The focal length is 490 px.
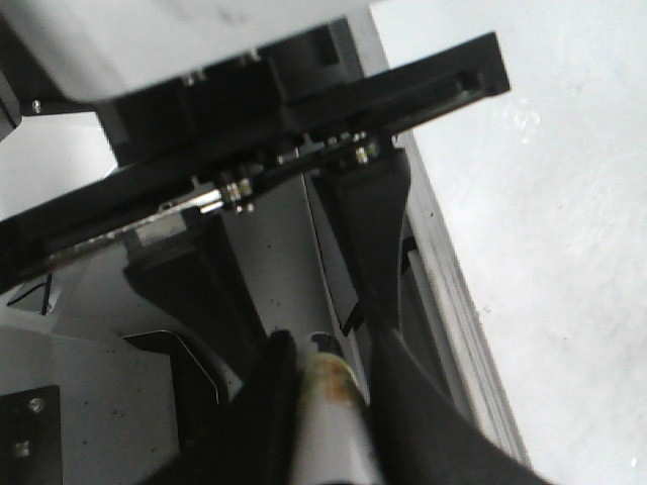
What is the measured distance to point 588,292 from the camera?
0.246 m

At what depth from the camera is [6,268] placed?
0.398ft

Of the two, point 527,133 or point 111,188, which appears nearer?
point 111,188

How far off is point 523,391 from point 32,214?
23.3 centimetres

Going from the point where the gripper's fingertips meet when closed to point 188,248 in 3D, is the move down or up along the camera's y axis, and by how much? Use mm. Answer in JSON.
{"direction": "up", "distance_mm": 28}

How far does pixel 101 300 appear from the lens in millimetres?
1119

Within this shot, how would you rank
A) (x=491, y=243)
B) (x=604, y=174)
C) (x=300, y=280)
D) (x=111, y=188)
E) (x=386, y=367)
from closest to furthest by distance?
(x=386, y=367) → (x=111, y=188) → (x=604, y=174) → (x=491, y=243) → (x=300, y=280)

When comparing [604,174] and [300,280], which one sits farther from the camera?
[300,280]

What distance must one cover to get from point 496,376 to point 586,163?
12.1cm

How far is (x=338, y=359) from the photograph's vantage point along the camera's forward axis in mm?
99

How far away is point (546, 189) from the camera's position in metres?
0.268

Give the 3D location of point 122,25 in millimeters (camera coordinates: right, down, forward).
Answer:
(-23, -23, 56)

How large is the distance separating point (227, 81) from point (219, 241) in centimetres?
4.3

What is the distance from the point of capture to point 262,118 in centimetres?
11.1

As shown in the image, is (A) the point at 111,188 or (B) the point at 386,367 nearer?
(B) the point at 386,367

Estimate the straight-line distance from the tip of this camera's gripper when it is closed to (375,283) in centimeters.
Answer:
3.3

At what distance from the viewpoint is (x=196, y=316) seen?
131mm

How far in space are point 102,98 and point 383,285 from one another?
9.7cm

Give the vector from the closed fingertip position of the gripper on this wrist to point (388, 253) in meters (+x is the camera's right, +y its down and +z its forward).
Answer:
(0.017, -0.026, 0.023)

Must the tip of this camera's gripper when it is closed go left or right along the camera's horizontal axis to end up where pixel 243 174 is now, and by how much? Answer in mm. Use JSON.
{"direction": "left", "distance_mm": 22}

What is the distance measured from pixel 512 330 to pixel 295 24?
9.19 inches

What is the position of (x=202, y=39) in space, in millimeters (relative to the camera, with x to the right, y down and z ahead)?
(-15, -24, 61)

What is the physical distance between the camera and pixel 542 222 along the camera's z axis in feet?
0.871

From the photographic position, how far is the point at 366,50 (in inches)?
14.64

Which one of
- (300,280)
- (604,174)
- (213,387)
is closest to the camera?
(604,174)

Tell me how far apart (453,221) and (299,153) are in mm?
187

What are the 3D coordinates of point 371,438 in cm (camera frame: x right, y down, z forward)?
(0.6, 3.0, 7.1)
